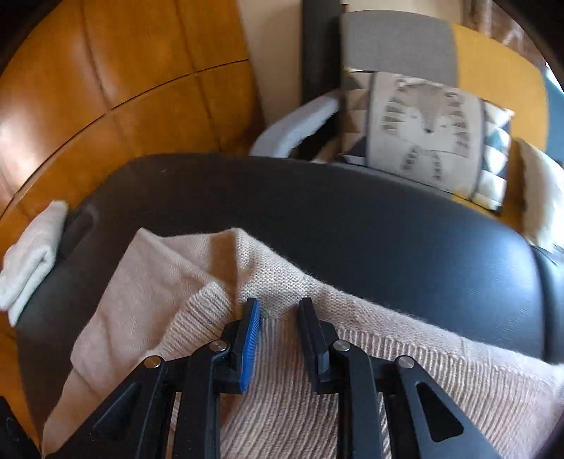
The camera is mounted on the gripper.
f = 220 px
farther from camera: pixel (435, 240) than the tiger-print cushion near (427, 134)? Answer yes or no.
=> no
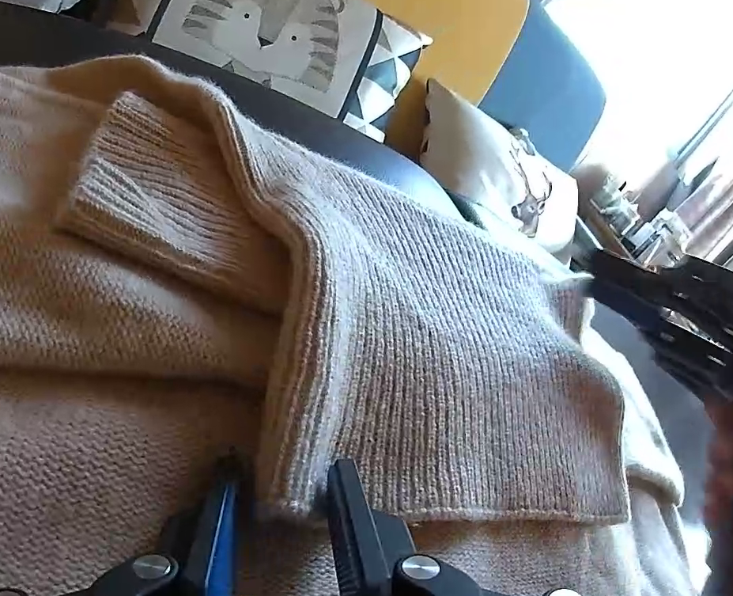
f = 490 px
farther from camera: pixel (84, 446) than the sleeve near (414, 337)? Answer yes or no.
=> no
